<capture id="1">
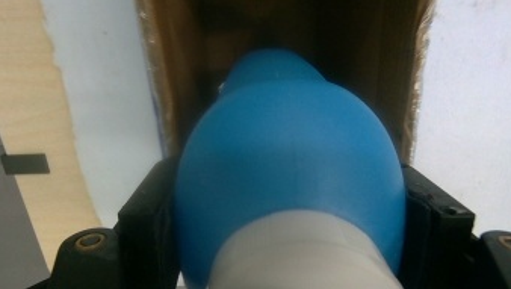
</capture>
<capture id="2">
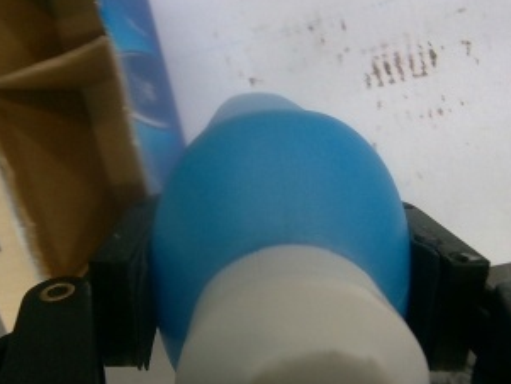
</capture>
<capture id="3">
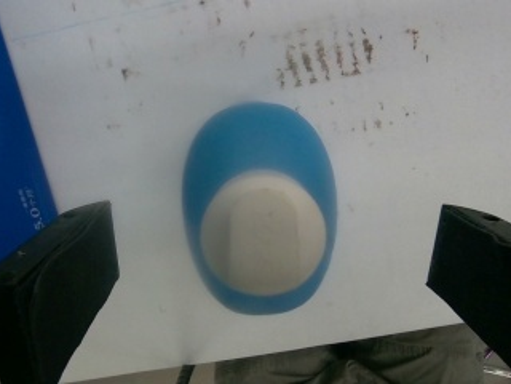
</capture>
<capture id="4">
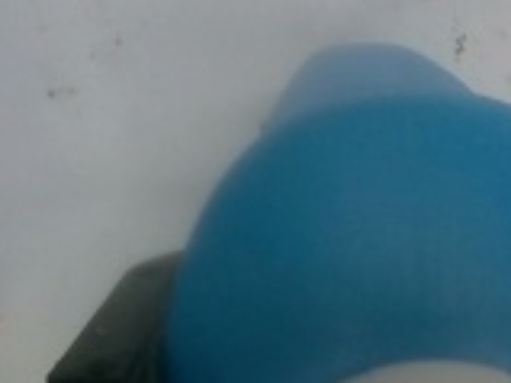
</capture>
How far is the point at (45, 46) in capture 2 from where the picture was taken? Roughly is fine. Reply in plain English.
Its depth is about 327 mm.

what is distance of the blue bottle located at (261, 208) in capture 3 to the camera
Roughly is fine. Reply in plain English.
Looks like 79 mm.

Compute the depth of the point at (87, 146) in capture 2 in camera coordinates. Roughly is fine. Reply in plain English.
Roughly 365 mm.

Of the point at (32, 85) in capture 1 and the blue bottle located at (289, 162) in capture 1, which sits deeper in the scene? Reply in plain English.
The point at (32, 85) in capture 1, I'd say.

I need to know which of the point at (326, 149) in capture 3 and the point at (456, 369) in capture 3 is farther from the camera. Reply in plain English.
It's the point at (456, 369) in capture 3.

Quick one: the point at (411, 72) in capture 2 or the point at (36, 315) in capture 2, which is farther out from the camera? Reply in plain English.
The point at (411, 72) in capture 2 is the more distant one.

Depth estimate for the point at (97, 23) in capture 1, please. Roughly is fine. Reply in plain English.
That's 273 mm.

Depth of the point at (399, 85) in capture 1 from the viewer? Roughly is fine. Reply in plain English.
131 mm.

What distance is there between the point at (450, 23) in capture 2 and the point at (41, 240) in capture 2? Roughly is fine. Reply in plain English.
roughly 417 mm

